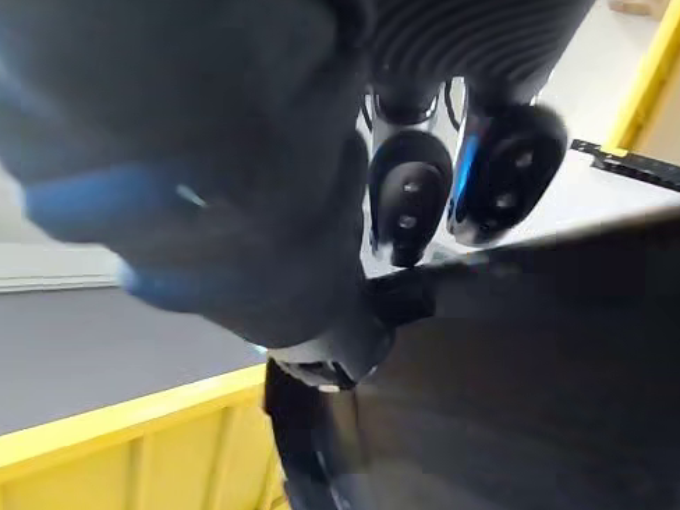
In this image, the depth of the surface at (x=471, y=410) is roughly 9.9 centimeters.
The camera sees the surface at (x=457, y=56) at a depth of 6.4 centimeters.
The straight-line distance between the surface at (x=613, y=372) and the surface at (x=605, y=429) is 1.4 centimeters.
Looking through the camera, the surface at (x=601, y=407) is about 8.5 centimeters away.
